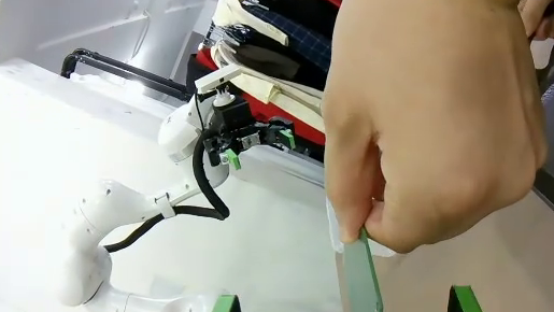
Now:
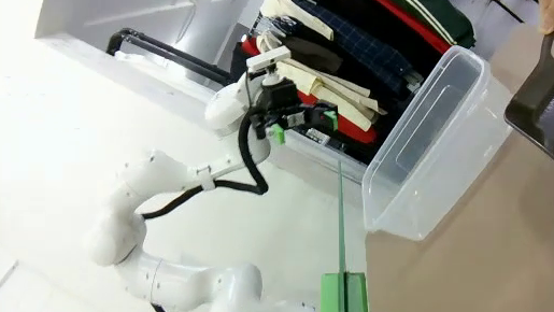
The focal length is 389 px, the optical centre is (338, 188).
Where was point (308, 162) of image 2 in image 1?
[272, 171]
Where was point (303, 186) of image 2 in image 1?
[270, 196]
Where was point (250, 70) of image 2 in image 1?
[199, 91]
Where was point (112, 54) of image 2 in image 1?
[67, 76]
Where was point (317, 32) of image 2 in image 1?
[272, 38]
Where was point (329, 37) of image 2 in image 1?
[284, 42]
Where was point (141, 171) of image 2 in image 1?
[99, 206]
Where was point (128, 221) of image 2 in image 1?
[92, 256]
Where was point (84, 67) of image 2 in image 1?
[39, 93]
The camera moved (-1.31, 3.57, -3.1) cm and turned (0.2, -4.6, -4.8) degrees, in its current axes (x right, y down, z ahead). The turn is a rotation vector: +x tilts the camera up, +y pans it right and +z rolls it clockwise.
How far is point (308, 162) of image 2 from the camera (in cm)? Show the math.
In image 1: (272, 171)
Lens distortion: small
Corrected for the turn = (272, 171) rotated by (-0.2, 4.6, 4.8) degrees = (305, 168)
Shift in y = 168 - 162 = 6 px, too small to triangulate
Estimated depth ≈ 202.7 cm
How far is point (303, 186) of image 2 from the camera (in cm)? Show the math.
In image 1: (270, 196)
Lens distortion: small
Corrected for the turn = (270, 196) rotated by (-0.2, 4.6, 4.8) degrees = (301, 193)
Shift in y = 193 - 186 = 7 px, too small to triangulate
Estimated depth ≈ 188.0 cm
